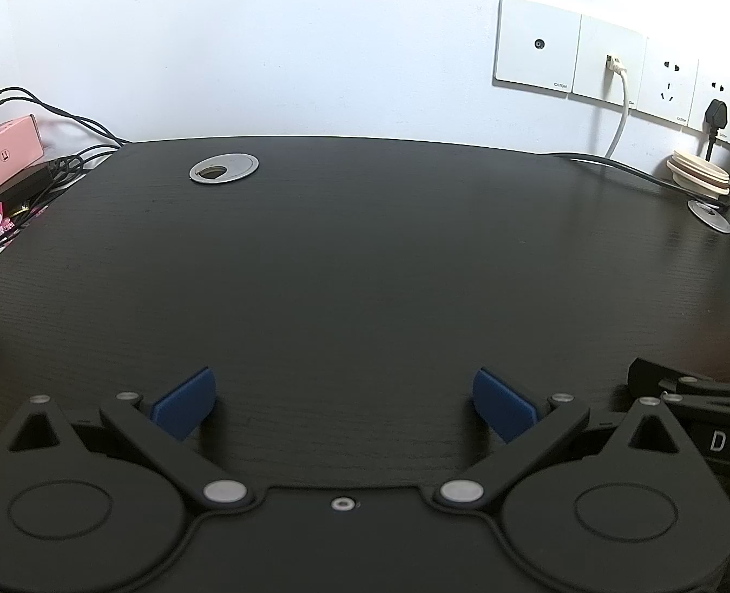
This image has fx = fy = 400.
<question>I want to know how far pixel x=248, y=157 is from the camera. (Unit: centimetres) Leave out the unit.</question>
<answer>31.6</answer>
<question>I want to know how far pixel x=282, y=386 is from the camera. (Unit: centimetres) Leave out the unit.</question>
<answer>15.4</answer>
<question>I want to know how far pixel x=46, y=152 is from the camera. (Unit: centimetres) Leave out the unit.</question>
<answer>38.6</answer>
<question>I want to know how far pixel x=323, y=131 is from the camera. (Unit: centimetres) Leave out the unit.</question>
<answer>39.1</answer>
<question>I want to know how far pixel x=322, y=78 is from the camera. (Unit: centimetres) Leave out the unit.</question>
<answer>35.7</answer>
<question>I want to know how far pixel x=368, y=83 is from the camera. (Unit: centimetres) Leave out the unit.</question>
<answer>35.9</answer>
